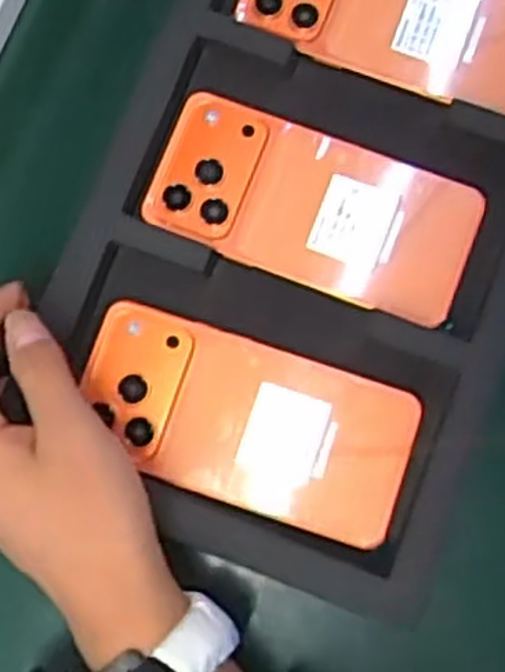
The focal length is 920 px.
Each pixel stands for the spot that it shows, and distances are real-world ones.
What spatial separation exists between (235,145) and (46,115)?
107mm

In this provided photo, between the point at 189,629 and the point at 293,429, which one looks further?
the point at 293,429

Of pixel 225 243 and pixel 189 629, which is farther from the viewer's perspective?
pixel 225 243

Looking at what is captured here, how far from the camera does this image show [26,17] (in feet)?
1.63

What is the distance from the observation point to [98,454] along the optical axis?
16.00 inches

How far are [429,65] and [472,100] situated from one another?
2.9 cm

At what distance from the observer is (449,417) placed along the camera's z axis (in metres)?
0.44

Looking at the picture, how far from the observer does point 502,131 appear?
45.3 centimetres

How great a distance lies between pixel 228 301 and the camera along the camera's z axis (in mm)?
463

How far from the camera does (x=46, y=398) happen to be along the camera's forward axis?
0.41m

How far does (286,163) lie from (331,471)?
0.508 feet

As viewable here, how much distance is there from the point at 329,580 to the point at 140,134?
23.8 centimetres

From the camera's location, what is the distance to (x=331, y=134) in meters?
0.47

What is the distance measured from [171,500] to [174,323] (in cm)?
8.4

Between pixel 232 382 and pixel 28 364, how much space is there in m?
0.10

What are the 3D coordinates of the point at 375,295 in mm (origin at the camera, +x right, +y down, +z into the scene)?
(62, -20, 457)

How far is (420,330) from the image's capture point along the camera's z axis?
449mm

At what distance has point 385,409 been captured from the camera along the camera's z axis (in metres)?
0.45

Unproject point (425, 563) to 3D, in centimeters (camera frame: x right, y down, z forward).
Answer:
(8.1, 10.5, 43.5)

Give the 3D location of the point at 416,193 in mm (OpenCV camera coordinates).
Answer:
(83, -72, 459)

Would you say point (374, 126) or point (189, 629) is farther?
point (374, 126)
